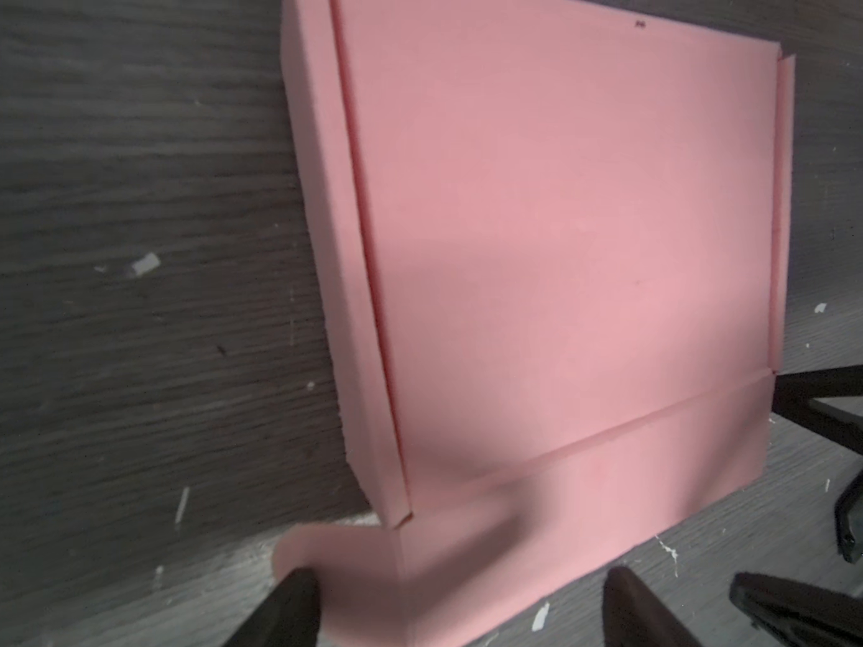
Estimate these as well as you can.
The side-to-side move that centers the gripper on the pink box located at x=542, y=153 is 2 centimeters right.
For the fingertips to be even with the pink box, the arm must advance 4 centimeters.
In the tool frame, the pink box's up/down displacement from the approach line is 8 centimeters up.
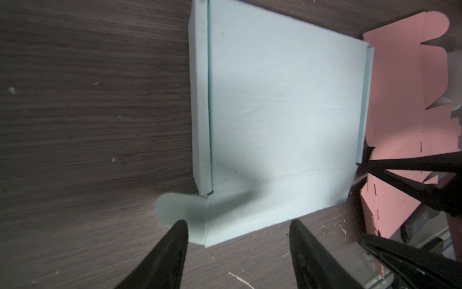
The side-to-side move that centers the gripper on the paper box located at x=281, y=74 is 3 centimeters right.
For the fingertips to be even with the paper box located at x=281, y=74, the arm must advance 5 centimeters.
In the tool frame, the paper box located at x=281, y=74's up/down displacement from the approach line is 7 centimeters up.
